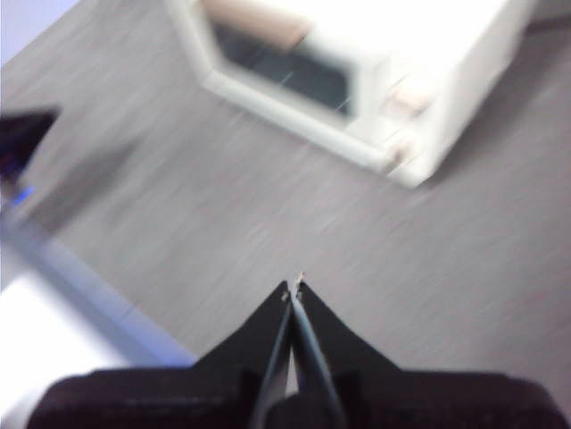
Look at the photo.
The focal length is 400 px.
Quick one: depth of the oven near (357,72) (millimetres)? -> 388
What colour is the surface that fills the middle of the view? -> The surface is grey.
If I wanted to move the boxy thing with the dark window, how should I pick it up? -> Support it from underneath.
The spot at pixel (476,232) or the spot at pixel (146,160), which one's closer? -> spot at pixel (476,232)
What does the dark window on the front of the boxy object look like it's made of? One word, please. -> Glass
